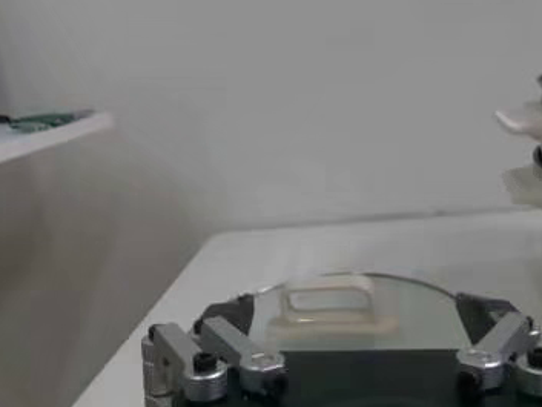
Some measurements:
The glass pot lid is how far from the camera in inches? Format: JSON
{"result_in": 18.2}
